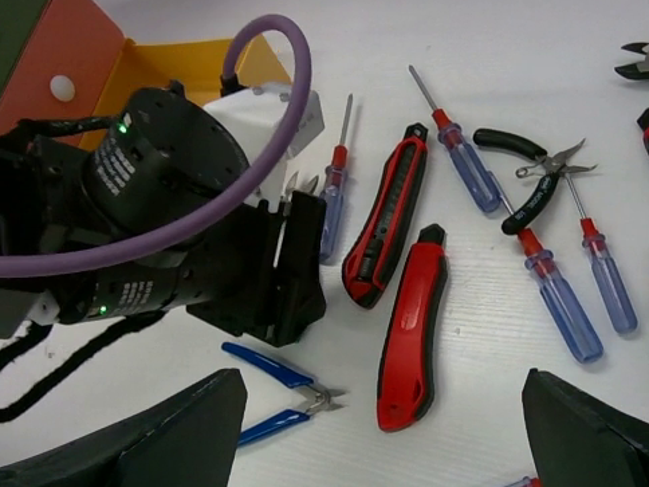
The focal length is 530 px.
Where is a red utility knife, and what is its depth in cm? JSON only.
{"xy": [406, 391], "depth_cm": 35.9}
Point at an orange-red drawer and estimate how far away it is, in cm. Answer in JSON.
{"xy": [77, 42], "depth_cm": 47.6}
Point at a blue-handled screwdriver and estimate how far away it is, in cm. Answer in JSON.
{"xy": [479, 179], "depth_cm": 39.7}
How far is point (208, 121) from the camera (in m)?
0.228
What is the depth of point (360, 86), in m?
0.487
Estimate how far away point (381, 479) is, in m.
0.367
